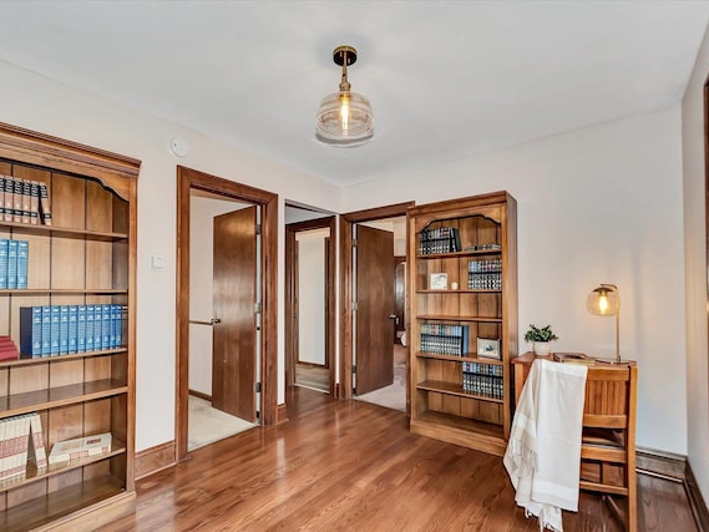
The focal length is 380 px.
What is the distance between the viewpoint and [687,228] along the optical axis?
2.44 meters

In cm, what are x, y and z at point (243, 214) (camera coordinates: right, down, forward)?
(-108, -49, 362)

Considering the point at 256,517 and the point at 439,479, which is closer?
the point at 256,517

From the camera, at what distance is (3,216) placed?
180cm

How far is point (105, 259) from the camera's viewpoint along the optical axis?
90.2 inches

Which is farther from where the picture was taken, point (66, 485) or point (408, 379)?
point (408, 379)

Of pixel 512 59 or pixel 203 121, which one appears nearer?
pixel 512 59

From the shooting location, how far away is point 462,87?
91.1 inches

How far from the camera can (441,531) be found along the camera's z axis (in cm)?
196

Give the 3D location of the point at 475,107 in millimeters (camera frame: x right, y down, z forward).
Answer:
(807, -1062, 2566)

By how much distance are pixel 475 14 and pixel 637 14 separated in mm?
723

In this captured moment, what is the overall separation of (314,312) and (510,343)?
361 cm

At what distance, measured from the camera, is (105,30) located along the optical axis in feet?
5.80

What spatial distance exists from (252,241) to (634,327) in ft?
10.1

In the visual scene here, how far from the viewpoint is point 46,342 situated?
1.91 m

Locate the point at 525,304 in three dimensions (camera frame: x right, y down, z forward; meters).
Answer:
(1.38, 0.31, 3.11)

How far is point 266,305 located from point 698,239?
3.03m

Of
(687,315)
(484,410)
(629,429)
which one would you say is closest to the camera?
(629,429)

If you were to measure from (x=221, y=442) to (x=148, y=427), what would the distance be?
26.7 inches

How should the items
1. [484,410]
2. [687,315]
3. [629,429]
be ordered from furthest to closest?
[484,410], [687,315], [629,429]

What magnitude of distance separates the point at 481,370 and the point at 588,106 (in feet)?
6.85

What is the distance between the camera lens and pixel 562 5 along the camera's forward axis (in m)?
1.66

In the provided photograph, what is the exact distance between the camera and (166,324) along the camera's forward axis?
265cm
